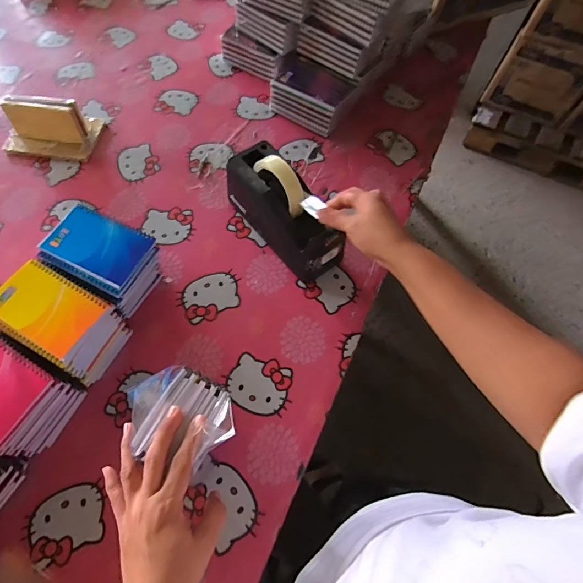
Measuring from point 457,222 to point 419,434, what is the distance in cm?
95.0

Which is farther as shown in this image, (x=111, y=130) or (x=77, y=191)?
(x=111, y=130)

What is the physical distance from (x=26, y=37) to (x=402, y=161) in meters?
0.88

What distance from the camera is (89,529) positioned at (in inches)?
16.16

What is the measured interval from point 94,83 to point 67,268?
1.597 feet

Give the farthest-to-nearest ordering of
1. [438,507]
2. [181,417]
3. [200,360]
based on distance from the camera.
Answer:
[200,360] → [438,507] → [181,417]

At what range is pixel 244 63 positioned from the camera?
779 millimetres

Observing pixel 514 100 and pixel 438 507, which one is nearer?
pixel 438 507

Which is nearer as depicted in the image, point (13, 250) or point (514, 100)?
point (13, 250)

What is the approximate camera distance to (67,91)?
0.72m

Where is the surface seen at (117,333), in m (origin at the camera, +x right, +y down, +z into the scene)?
(-0.235, 0.056, 0.493)

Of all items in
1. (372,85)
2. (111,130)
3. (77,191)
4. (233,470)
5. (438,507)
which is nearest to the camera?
(438,507)

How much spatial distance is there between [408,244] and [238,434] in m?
0.30

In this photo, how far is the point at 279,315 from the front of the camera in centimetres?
55.6

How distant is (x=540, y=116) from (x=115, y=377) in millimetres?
2064

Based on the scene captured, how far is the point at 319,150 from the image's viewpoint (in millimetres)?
705

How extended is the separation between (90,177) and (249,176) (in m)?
0.30

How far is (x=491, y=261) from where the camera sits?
5.425 feet

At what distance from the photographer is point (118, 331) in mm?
493

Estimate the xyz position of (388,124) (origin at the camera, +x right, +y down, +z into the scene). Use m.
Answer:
(0.186, -0.331, 0.786)

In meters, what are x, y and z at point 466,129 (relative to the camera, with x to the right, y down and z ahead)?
(0.779, -0.741, 1.848)

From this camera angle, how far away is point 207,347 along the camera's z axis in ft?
1.71

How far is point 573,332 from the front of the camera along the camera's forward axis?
1.64 metres
